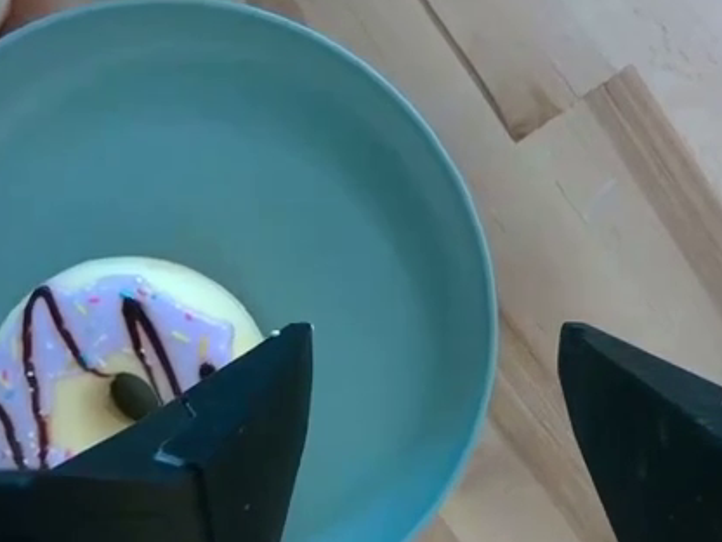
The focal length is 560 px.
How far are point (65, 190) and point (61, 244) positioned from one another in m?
0.017

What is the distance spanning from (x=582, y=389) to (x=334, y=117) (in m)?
0.109

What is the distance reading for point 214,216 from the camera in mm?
180

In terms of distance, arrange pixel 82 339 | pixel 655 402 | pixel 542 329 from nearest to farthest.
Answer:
pixel 655 402 < pixel 82 339 < pixel 542 329

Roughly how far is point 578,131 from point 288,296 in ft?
0.342

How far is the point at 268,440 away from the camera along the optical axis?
0.079 m

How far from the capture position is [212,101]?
17.5cm

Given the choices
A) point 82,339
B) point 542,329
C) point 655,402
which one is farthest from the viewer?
point 542,329

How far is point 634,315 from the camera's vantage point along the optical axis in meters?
0.176

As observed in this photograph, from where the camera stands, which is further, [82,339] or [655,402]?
[82,339]

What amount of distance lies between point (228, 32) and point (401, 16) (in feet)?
0.171

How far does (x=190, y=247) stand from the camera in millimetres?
182

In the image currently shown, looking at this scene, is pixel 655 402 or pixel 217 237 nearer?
pixel 655 402

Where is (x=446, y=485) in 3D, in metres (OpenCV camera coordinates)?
(0.025, 0.063, 0.166)

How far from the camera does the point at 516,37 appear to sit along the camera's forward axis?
170mm

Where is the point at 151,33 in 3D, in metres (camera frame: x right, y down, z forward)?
(-0.060, -0.068, 0.165)

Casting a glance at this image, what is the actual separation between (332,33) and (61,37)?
0.252 ft

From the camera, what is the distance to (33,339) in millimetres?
157

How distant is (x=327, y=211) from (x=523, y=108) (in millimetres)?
69

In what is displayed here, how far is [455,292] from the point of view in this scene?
0.553ft

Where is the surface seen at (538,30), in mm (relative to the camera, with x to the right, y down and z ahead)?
(55, -74, 170)

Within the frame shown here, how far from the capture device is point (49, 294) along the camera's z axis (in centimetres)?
15.7

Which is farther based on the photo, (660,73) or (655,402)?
(660,73)
